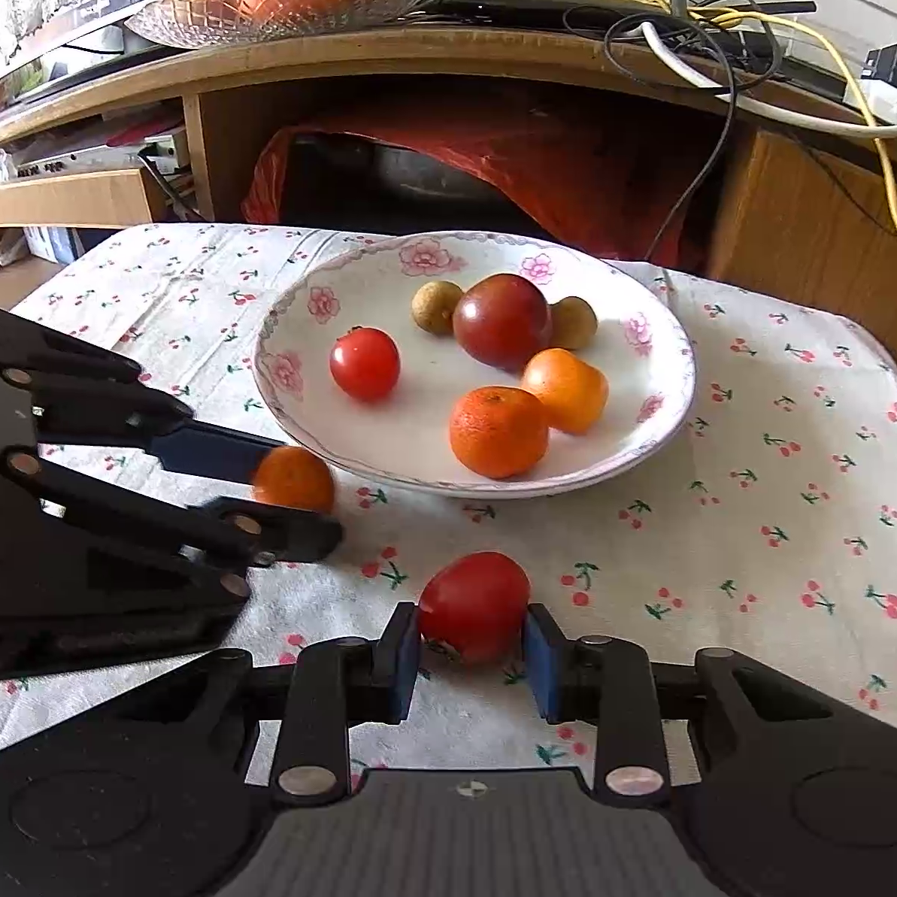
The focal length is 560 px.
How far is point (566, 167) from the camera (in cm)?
36.2
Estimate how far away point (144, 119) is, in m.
0.383
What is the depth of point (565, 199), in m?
0.362
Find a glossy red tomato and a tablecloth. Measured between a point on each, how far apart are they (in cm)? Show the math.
Glossy red tomato: pixel (474, 604), depth ≈ 13.1 cm
Tablecloth: pixel (773, 522), depth ≈ 19.7 cm
Difference across the image ≈ 11.8 cm
Depth difference = 19.7 - 13.1 = 6.6 cm
Distance = sqrt(difference across the image^2 + depth difference^2) = sqrt(11.8^2 + 6.6^2) = 13.5 cm
